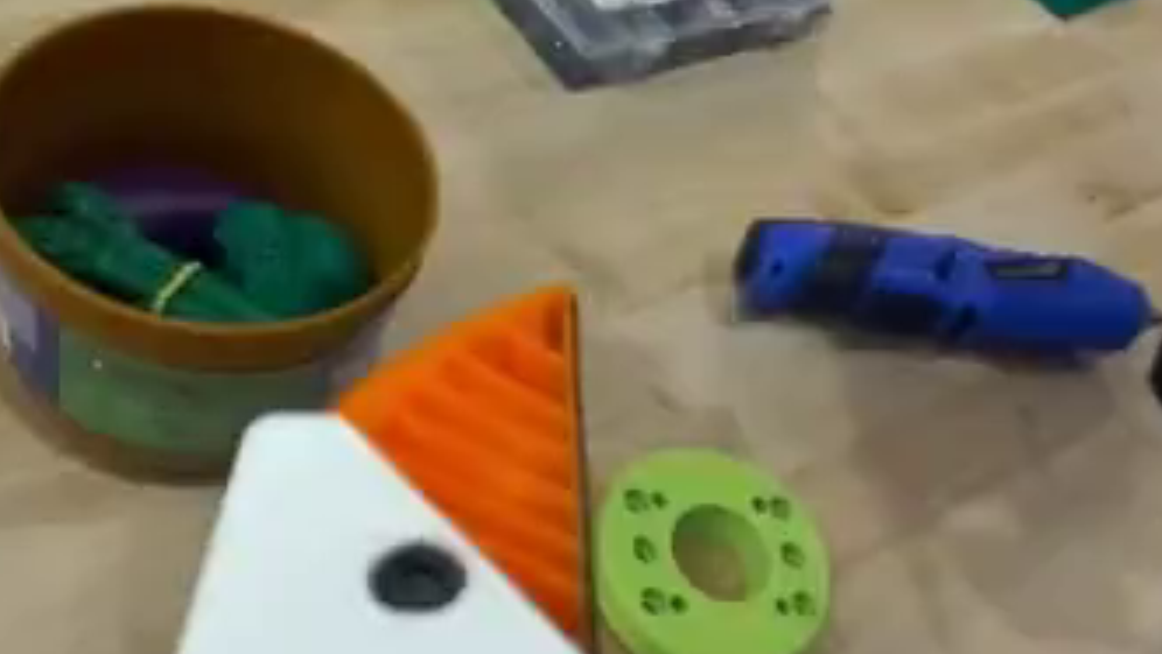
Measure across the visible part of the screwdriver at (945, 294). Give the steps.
Physical size ≈ 4.8 cm
Edges: (938, 340), (954, 240)
Size in pixels = √((954 − 938)² + (340 − 240)²) = 101 px
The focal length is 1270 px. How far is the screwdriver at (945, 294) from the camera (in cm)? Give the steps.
Distance from the camera = focal length × physical size / size in pixels = 1270 × 4.8 / 101 = 60.4 cm
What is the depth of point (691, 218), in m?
0.64
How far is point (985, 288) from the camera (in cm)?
59.5
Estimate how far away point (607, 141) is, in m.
0.66
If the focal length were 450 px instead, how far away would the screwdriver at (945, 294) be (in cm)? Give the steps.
Distance from the camera = focal length × physical size / size in pixels = 450 × 4.8 / 101 = 21.4 cm
